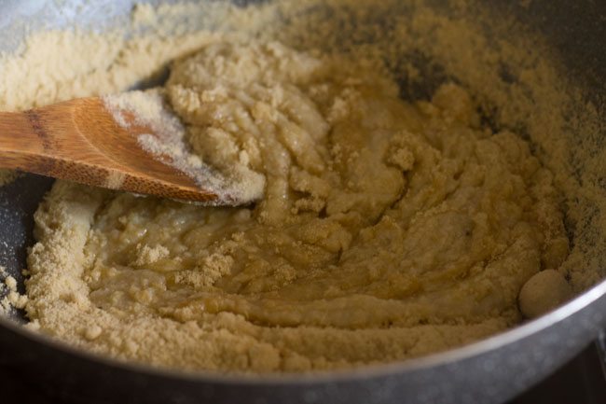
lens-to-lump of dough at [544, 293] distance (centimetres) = 37
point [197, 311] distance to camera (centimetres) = 38
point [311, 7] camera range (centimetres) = 49
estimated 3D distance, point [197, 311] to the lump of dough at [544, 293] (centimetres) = 13
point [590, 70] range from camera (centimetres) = 42
